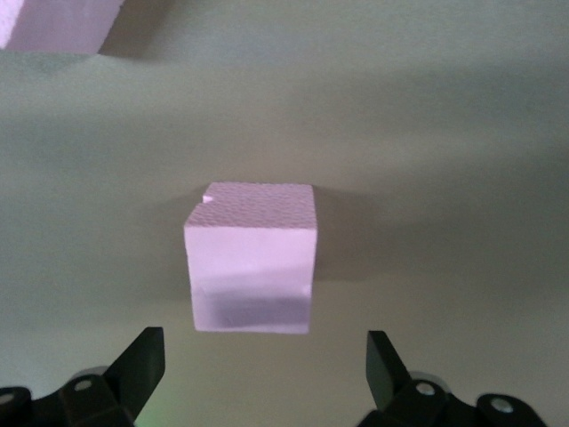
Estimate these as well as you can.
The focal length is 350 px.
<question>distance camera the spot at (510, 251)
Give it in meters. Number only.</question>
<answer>0.221</answer>
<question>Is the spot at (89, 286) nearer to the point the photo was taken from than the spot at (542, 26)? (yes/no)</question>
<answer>No.</answer>
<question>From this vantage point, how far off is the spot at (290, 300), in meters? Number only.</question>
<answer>0.163</answer>
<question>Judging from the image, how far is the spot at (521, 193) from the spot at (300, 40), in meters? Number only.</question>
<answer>0.155</answer>
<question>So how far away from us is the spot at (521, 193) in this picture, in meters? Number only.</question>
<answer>0.203</answer>
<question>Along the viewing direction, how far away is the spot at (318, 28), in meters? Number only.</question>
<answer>0.169</answer>
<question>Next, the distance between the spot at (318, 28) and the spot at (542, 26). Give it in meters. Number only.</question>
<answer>0.109</answer>
